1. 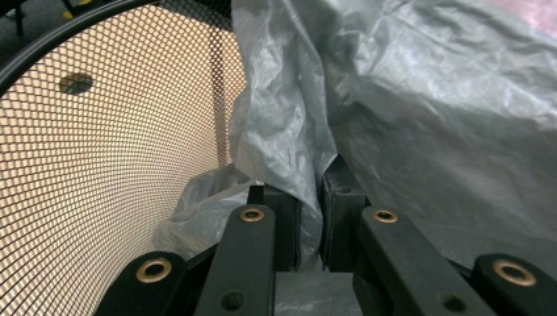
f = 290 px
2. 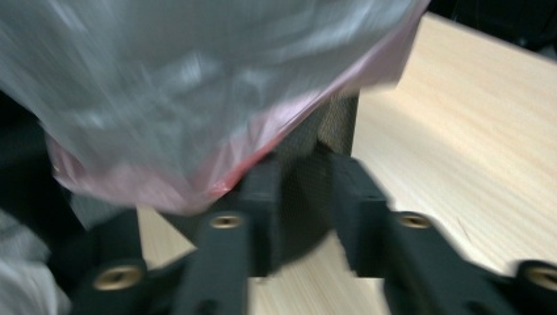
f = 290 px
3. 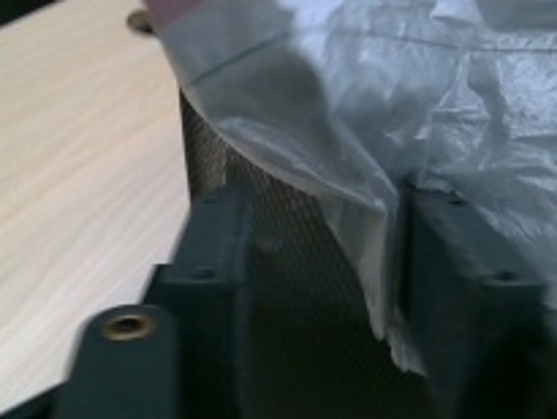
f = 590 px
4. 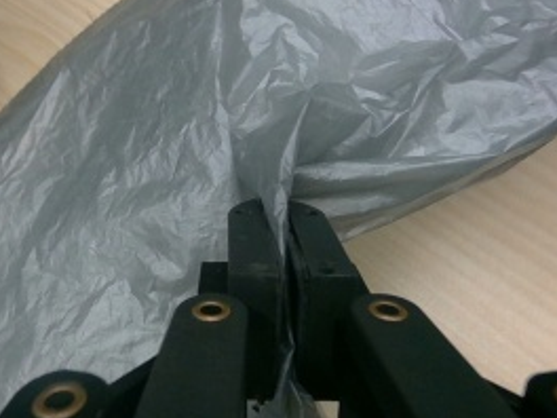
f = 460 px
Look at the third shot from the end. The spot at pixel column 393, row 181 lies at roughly 31 cm from the camera.
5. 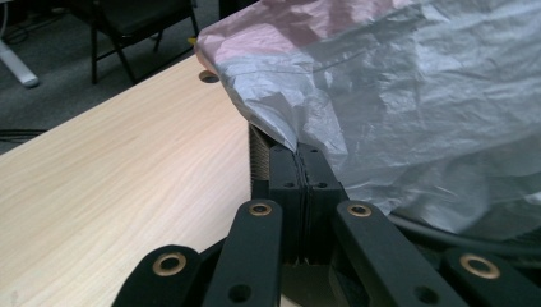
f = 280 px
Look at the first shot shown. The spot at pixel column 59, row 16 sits 144 cm from the camera.
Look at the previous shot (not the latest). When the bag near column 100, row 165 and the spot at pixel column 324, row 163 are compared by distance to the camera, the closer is the spot at pixel column 324, row 163.
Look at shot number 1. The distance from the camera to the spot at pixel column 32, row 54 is 12 cm.
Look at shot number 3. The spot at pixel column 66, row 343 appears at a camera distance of 36 cm.
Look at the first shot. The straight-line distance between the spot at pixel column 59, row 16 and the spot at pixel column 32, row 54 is 179 cm.
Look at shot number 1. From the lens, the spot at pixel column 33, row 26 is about 137 cm away.
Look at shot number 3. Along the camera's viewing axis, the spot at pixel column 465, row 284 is 8 cm out.
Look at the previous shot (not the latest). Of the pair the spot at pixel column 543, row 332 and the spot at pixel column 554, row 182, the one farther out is the spot at pixel column 554, row 182.
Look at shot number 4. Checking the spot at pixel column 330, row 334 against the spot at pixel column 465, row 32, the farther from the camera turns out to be the spot at pixel column 465, row 32.
